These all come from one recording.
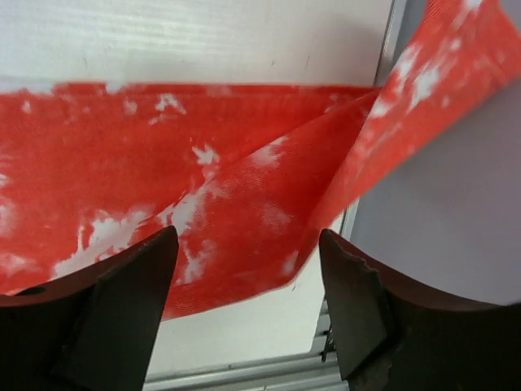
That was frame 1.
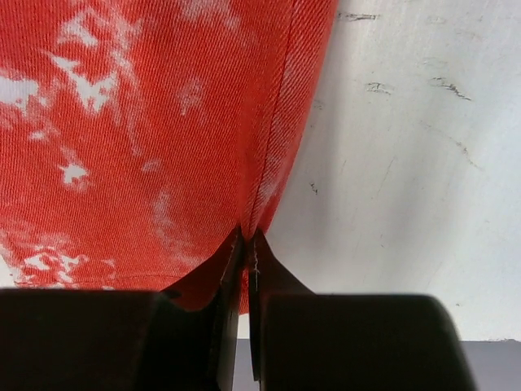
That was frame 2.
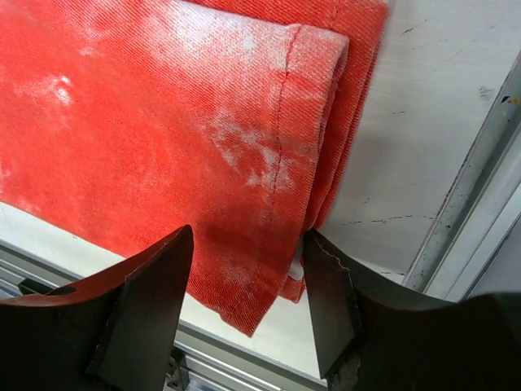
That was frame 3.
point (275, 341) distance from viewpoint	213 mm.
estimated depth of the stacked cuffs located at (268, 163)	116 mm.
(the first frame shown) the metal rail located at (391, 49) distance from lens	219 mm.
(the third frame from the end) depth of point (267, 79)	204 mm.
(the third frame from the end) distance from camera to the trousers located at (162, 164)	203 mm.
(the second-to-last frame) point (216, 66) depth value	103 mm.
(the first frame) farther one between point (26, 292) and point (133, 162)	Point (133, 162).
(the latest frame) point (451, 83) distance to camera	95 mm.
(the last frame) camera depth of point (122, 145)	156 mm.
